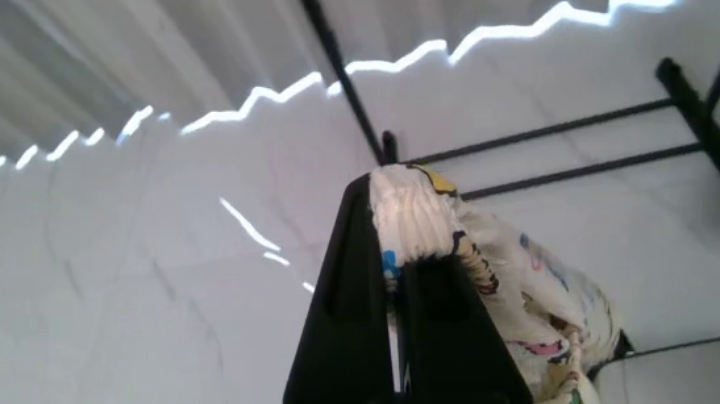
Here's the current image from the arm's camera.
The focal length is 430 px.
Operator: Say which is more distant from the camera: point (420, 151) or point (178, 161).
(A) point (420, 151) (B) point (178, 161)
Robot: (B) point (178, 161)
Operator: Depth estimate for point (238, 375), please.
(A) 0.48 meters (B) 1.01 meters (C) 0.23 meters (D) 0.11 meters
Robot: (B) 1.01 meters
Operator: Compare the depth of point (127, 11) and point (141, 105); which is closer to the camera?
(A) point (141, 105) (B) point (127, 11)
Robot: (B) point (127, 11)
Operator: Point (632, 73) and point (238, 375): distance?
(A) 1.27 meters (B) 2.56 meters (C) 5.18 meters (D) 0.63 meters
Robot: (A) 1.27 meters
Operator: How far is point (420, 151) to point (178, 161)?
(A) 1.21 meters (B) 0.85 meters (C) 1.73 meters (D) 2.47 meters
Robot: (B) 0.85 meters
